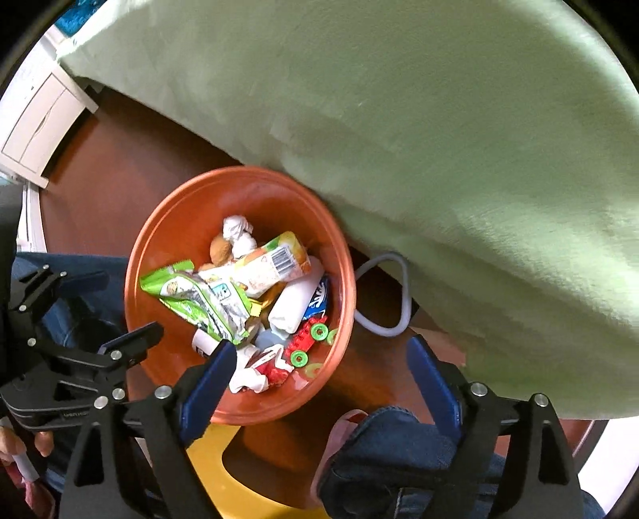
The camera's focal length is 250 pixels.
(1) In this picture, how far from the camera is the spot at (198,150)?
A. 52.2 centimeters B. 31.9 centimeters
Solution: A
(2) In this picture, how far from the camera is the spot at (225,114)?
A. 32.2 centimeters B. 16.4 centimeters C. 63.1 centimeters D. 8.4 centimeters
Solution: B
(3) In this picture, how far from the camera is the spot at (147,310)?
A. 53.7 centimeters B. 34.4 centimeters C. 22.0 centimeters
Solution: C
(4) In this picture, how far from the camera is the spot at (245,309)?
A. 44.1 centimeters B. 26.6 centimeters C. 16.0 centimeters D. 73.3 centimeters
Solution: B
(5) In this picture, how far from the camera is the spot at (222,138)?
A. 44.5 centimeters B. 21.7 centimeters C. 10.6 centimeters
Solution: B
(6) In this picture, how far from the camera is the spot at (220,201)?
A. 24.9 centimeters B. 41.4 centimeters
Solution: A
